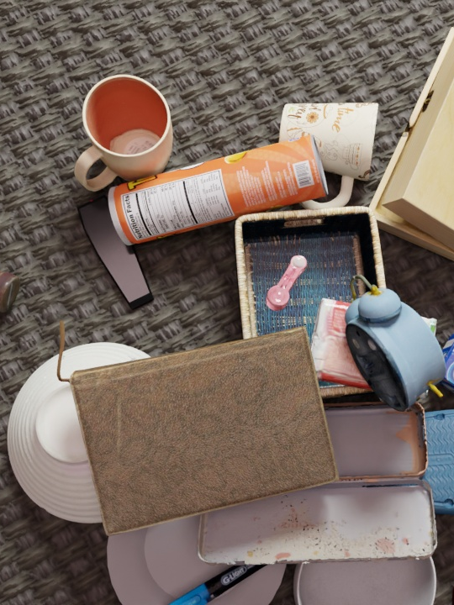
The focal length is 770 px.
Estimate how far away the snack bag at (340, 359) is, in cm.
72.5
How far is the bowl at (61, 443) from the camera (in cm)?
73.1
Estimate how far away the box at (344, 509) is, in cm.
72.0
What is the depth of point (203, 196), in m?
0.745
